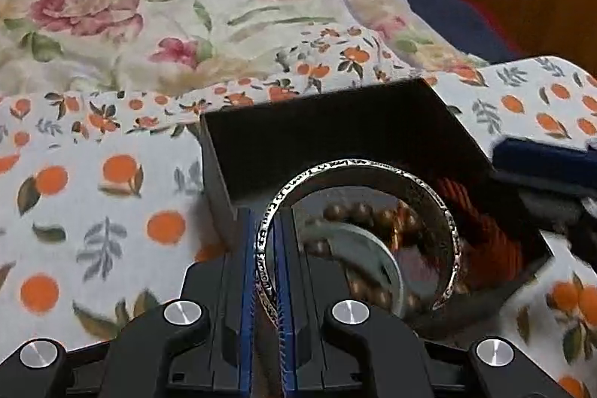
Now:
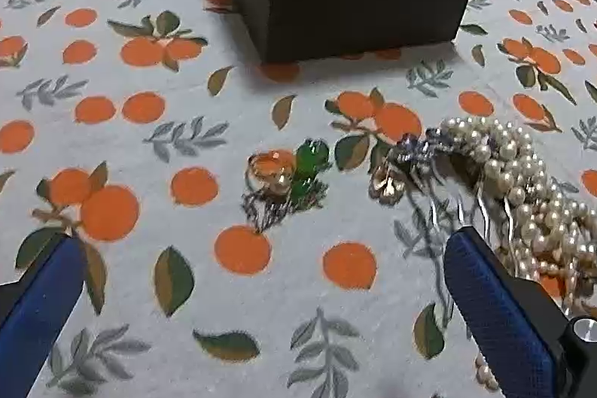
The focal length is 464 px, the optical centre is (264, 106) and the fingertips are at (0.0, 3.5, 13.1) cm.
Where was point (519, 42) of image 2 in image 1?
[569, 284]
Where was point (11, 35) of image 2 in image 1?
out of view
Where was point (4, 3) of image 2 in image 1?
out of view
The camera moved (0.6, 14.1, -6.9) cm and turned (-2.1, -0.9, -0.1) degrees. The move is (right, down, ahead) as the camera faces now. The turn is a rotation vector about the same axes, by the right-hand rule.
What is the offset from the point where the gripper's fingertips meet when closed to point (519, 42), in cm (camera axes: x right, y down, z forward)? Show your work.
In image 1: (569, 284)
Lens distortion: too large to triangulate
Depth ≈ 28.5 cm
Right of the camera ≈ 17.6 cm
Down from the camera ≈ -4.4 cm
From the fingertips = (right, down, depth) - fingertips = (17.6, -4.4, 28.5) - (0.0, 3.5, 13.1) = (17.6, -7.9, 15.4) cm
Is that point where the fingertips would close? no
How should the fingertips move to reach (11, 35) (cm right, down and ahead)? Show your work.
In image 1: out of view, so can't triangulate
Depth ≈ 25.6 cm
Right of the camera ≈ -15.8 cm
Down from the camera ≈ -4.4 cm
From the fingertips = (right, down, depth) - fingertips = (-15.8, -4.4, 25.6) - (0.0, 3.5, 13.1) = (-15.8, -7.9, 12.5) cm
Is that point where the fingertips would close? no
